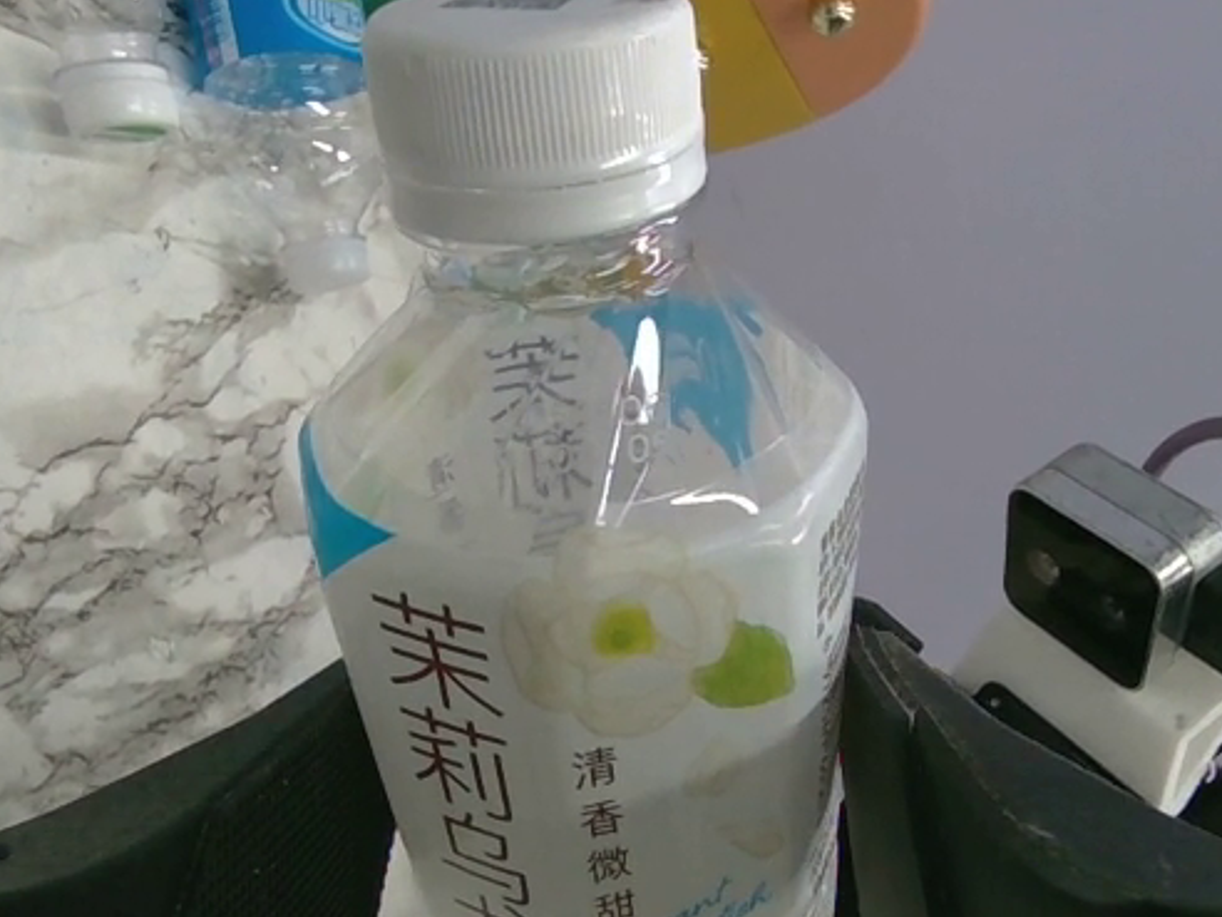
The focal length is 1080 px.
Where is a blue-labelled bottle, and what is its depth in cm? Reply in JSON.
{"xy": [582, 441], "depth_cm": 10.0}
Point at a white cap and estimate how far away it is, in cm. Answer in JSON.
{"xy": [530, 68], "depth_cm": 8.9}
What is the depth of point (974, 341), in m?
0.774
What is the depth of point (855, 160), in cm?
78.3
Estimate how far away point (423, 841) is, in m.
0.124
